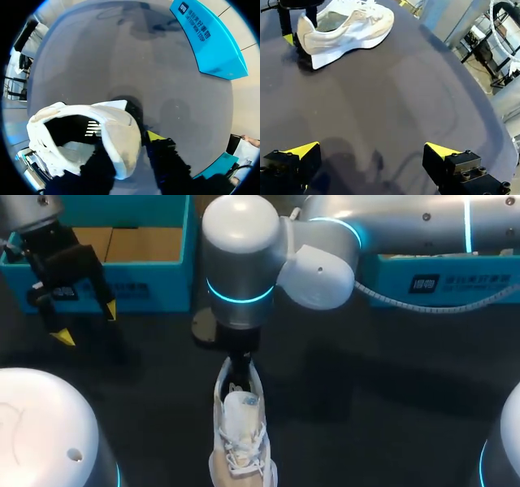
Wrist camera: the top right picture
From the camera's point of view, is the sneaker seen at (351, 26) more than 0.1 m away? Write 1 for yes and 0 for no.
1
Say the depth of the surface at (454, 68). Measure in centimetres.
44
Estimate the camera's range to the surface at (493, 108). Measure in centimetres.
43
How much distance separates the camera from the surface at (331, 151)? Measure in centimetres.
23
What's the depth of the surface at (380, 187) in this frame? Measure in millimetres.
231
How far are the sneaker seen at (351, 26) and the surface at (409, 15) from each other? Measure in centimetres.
34
